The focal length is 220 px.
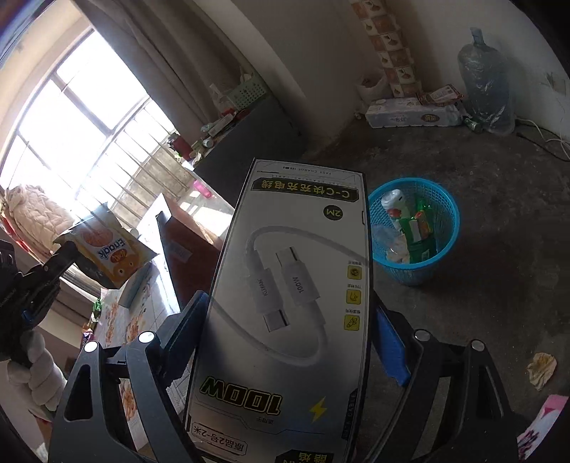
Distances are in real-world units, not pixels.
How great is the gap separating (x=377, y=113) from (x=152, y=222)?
112.0 centimetres

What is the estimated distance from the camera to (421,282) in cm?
51.2

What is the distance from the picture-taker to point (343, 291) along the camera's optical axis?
0.096 m

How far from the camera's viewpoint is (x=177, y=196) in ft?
7.347

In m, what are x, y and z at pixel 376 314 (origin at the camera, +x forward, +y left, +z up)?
(0.091, -0.043, -0.037)

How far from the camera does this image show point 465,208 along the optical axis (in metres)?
0.542

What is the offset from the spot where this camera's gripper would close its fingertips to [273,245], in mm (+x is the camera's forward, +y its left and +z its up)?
(-19, 6, 31)

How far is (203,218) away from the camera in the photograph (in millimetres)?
1564

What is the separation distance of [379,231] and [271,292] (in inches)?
20.65

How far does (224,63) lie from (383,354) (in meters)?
1.491

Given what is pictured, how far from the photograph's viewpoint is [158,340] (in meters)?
0.069

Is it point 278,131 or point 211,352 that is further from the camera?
point 278,131

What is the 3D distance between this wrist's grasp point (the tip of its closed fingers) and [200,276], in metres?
0.785

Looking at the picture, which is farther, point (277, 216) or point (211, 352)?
point (277, 216)

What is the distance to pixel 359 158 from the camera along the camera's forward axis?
0.965 m

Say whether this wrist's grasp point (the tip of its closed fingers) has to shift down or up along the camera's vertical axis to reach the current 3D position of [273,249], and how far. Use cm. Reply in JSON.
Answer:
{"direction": "up", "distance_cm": 2.9}

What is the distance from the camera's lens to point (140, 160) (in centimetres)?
183.3

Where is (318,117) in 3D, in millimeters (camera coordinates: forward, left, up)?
(1079, -197, 650)

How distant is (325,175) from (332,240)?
4.8 cm

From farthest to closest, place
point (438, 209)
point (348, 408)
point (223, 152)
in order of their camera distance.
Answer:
point (223, 152), point (438, 209), point (348, 408)

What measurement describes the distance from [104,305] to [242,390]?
2.512ft

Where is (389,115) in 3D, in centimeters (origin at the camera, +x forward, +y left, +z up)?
(90.2, -54.2, 60.8)

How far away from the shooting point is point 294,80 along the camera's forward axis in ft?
3.025

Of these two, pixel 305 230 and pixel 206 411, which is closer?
pixel 206 411

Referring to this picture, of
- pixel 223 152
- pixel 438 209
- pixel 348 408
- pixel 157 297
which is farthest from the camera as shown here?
pixel 223 152

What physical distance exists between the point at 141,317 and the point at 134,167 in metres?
2.164

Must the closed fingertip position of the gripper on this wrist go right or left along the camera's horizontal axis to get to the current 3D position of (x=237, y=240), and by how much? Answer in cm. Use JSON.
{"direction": "left", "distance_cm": 2.5}
